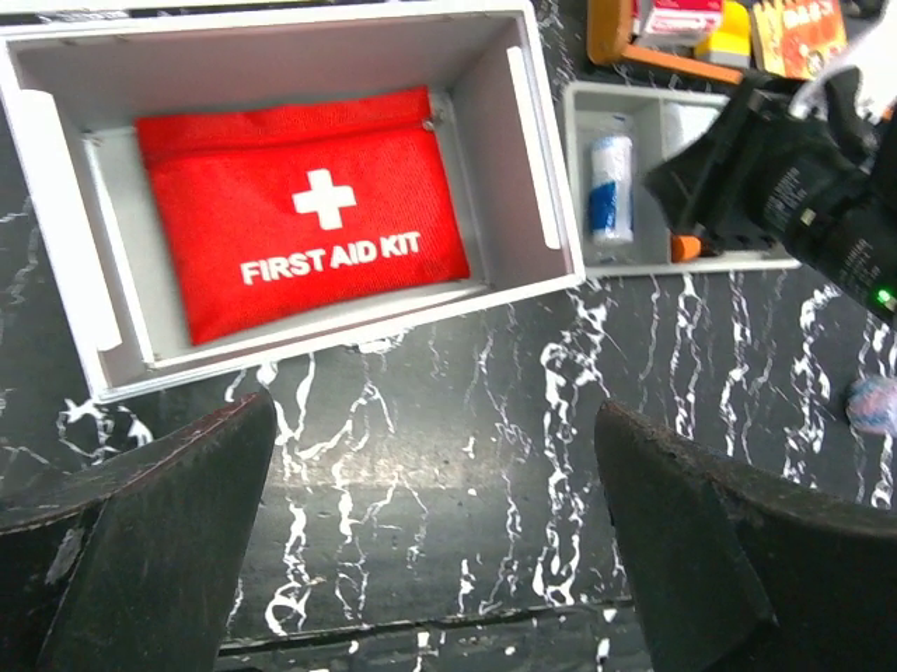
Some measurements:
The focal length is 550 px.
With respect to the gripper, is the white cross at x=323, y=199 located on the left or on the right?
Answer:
Left, I think.
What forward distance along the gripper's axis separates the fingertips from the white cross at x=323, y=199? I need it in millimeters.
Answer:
Approximately 203 mm.
